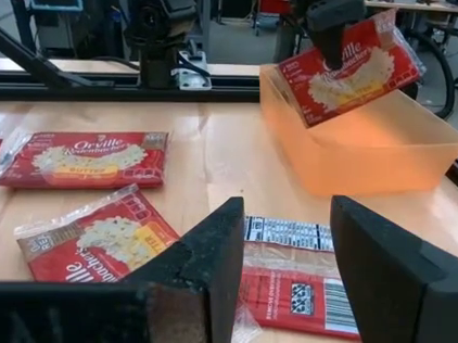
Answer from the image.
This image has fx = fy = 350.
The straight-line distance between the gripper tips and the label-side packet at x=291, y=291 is 18.3 cm.
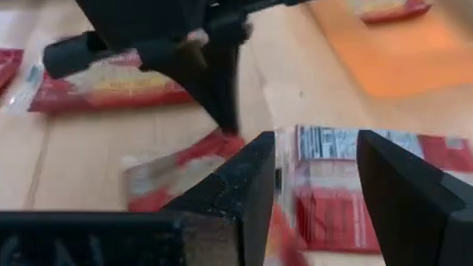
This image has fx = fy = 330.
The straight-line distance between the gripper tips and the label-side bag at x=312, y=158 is 17.0 cm.
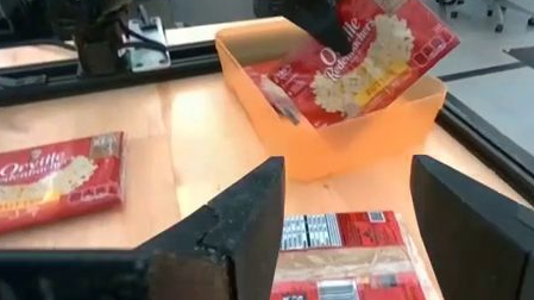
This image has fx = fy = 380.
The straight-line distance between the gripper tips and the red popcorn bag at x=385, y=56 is 25.2 cm.
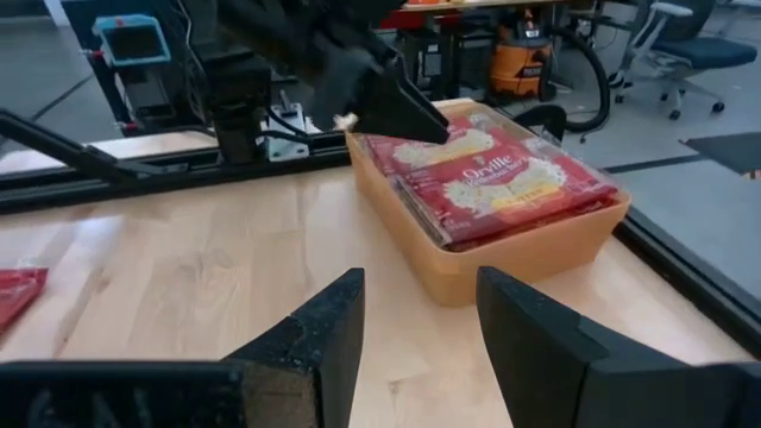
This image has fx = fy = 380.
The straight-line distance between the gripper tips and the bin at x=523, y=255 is 20.6 cm.
